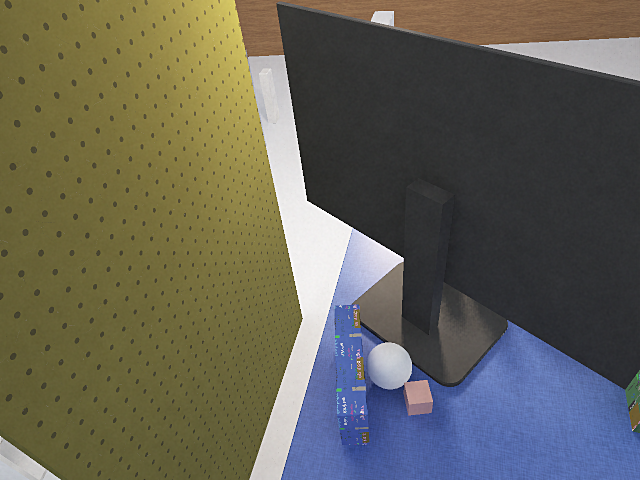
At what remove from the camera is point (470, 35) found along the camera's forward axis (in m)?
3.296

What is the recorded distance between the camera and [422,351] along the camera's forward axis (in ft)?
2.299

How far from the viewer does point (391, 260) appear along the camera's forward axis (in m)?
0.861

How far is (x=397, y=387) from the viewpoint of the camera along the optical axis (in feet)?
2.115

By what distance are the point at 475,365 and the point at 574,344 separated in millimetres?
169

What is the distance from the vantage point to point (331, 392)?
0.677m

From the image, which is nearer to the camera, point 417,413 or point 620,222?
point 620,222

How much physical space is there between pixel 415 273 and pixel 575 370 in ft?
0.913

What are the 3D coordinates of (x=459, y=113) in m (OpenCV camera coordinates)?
(0.150, -0.136, 0.481)

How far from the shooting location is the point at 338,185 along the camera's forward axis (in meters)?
0.729

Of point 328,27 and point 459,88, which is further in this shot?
point 328,27

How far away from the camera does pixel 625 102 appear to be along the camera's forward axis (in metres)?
0.359

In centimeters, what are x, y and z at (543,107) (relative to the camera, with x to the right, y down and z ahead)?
(20.4, -12.1, 41.0)

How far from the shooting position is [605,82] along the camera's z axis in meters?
0.362

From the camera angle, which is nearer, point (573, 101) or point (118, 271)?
point (573, 101)

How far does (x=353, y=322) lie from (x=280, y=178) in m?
1.771

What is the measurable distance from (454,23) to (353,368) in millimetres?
3307
